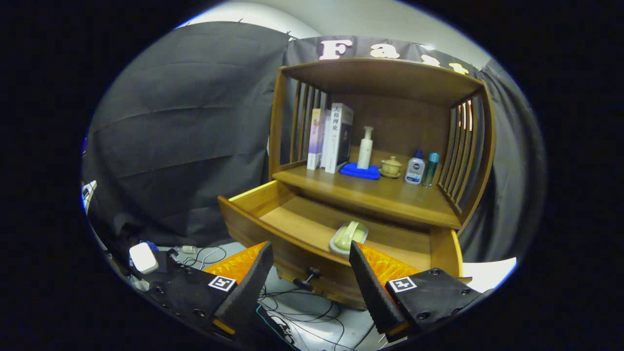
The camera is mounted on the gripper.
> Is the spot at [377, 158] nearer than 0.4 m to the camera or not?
No
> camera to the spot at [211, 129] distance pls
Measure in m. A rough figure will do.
Approximately 0.71 m.
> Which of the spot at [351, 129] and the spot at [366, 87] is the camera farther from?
The spot at [351, 129], by depth.
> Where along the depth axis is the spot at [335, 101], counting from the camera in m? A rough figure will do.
0.64 m from the camera.
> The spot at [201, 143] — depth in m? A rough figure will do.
It's roughly 0.69 m from the lens.
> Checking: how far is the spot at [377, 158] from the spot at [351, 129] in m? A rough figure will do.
Approximately 0.17 m.
